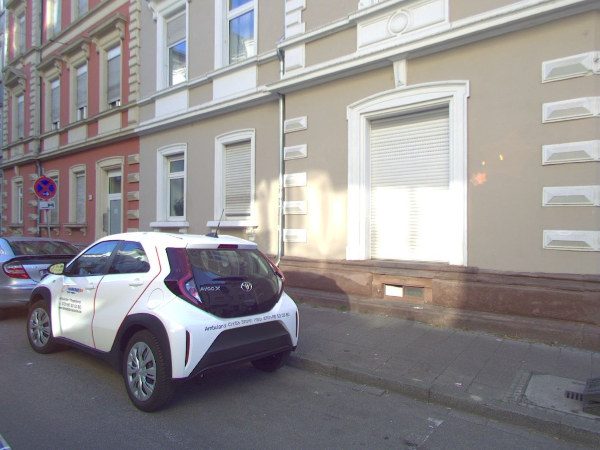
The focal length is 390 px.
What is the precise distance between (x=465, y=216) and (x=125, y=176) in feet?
32.0

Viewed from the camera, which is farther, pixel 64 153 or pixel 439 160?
pixel 64 153

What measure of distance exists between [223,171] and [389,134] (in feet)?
13.8

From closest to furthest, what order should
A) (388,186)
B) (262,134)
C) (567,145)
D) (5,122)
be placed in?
1. (567,145)
2. (388,186)
3. (262,134)
4. (5,122)

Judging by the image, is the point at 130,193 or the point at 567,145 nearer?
the point at 567,145

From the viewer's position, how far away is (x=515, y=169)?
5.48m

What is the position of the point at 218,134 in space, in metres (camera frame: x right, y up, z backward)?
(-1.95, 2.11, -9.30)

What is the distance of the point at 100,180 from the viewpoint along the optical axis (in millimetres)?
12720

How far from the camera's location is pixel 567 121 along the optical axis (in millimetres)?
5131

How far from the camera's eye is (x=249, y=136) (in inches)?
342

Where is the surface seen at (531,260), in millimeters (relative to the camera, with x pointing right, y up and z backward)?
(3052, -453, -5357)

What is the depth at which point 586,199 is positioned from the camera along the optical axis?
500 cm

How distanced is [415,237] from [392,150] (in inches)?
58.9

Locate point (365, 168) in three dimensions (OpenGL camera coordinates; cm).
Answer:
(112, 94, -684)

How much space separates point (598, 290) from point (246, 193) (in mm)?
6433

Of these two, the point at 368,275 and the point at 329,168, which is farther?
the point at 329,168

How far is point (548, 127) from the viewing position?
5269 mm

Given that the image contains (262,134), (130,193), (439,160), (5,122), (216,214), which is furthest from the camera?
(5,122)

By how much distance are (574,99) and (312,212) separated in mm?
4202

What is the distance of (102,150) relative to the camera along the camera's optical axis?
1256cm

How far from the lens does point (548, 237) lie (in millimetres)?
5255

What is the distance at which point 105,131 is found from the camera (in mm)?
12411

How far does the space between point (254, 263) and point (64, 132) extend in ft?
45.2
